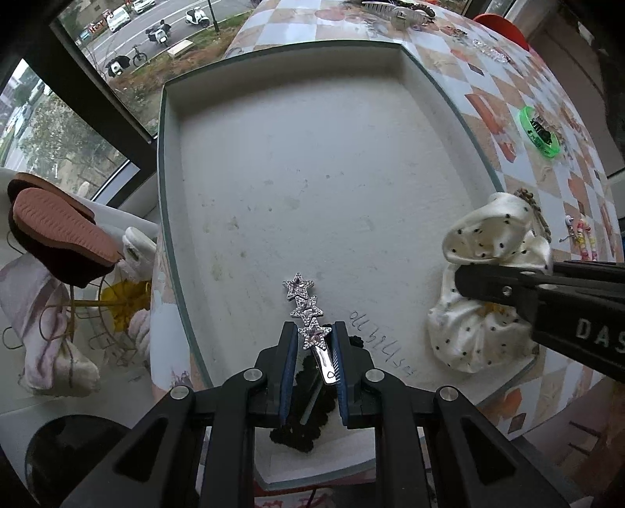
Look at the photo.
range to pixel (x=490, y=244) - 0.095 metres
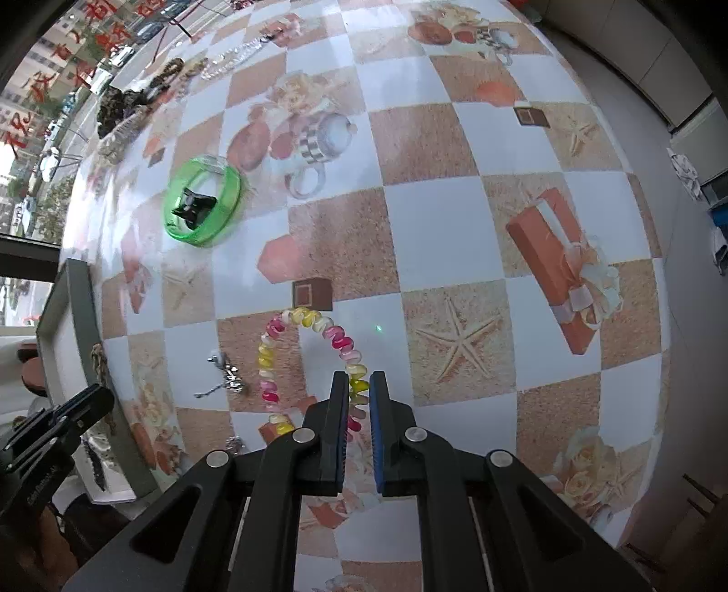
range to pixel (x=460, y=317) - 0.149 metres
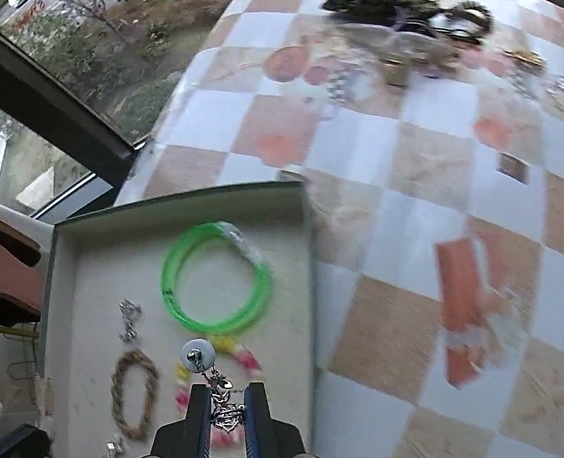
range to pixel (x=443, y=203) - 0.235 metres
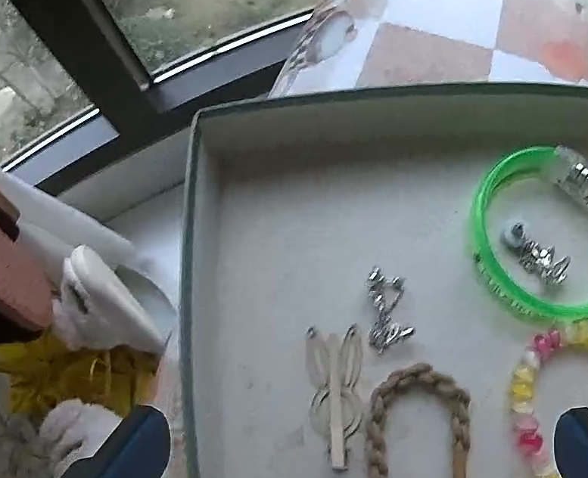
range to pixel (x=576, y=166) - 0.172 metres
